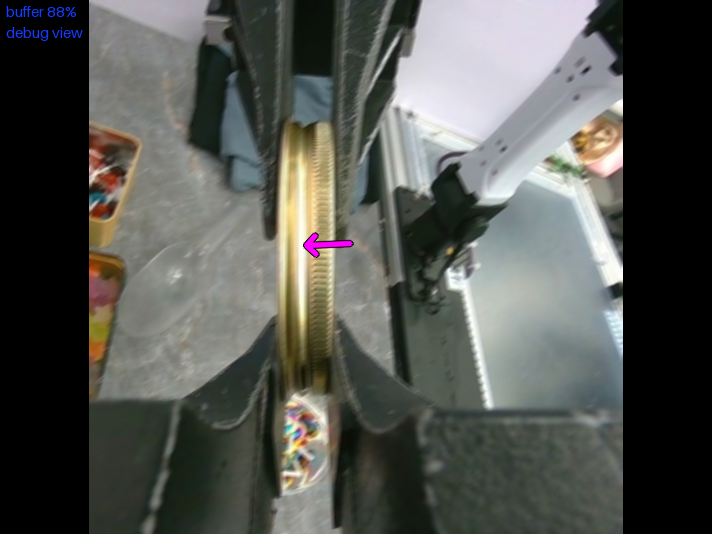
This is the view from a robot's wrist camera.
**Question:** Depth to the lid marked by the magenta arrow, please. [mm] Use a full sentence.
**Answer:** The range from the camera to the lid marked by the magenta arrow is 105 mm.

